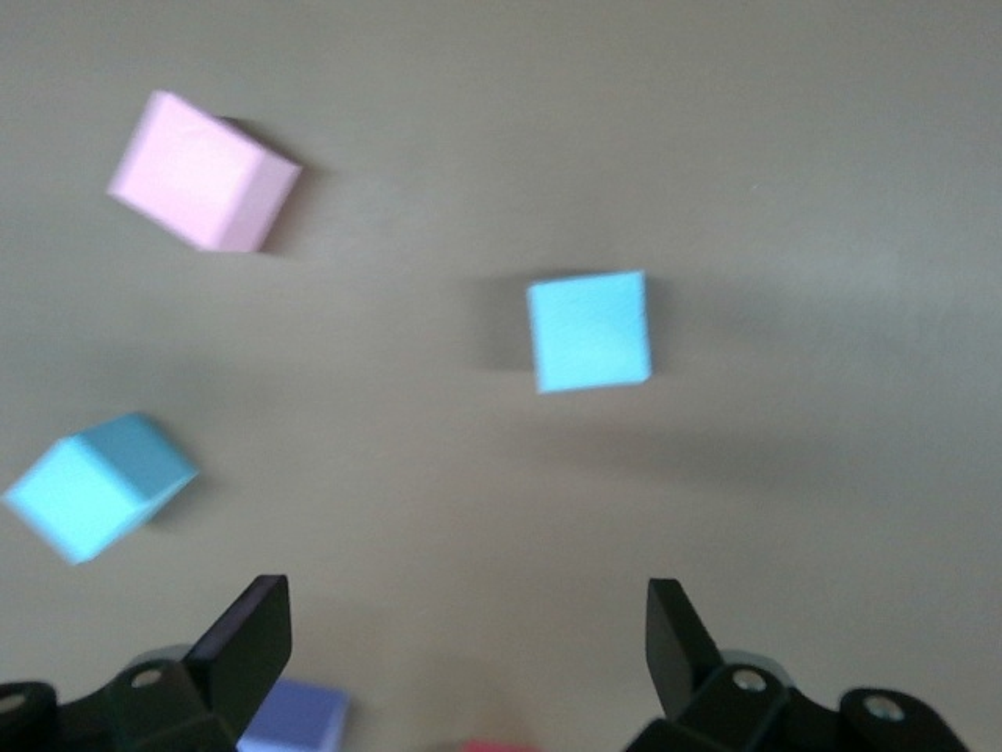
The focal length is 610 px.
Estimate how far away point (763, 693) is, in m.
0.101
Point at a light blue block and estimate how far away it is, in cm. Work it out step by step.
Location: (589, 320)
Edge pixels: (533, 337), (645, 326)
Size in the image = √((645 − 533)² + (337 − 326)²) = 113 px
Real size ≈ 6.1 cm
Depth = focal length × real size / size in the image = 610 × 6.1 / 113 = 32.9 cm
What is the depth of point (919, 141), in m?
0.364
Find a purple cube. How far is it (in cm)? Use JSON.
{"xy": [301, 716], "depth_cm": 42.4}
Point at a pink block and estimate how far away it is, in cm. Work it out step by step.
Location: (193, 173)
Edge pixels: (171, 231), (229, 127)
Size in the image = √((229 − 171)² + (231 − 127)²) = 119 px
Real size ≈ 6.5 cm
Depth = focal length × real size / size in the image = 610 × 6.5 / 119 = 33.3 cm
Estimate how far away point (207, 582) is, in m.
0.439
